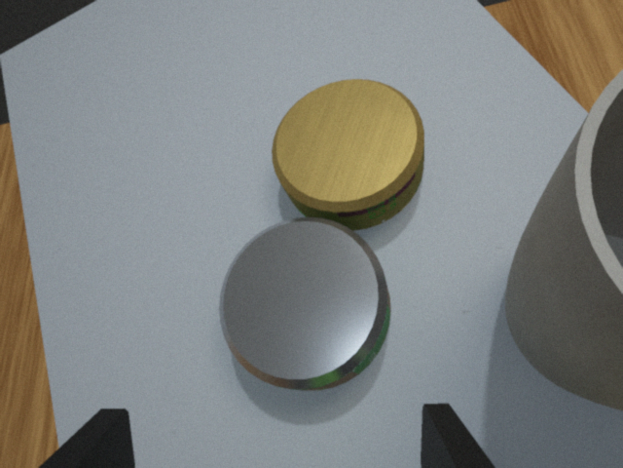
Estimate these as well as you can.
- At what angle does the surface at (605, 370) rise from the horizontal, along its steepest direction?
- around 89 deg
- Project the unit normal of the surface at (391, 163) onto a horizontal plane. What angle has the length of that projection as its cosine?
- around 90 deg
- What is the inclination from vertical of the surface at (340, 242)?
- around 90 deg
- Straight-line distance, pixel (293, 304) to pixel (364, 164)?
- around 3 in
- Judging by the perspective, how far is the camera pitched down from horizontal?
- around 65 deg
